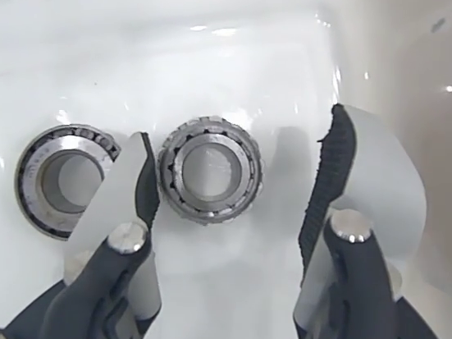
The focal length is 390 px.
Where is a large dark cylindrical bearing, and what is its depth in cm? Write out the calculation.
Pixel: (55, 180)
Edge pixels: (30, 220), (88, 125)
Apparent size = √((88 − 30)² + (220 − 125)²) = 111 px
Real size ≈ 3.6 cm
Depth = focal length × real size ÷ apparent size = 390 × 3.6 ÷ 111 = 12.6 cm
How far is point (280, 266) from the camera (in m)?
0.145
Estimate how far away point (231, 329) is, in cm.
14.4
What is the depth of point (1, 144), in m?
0.142
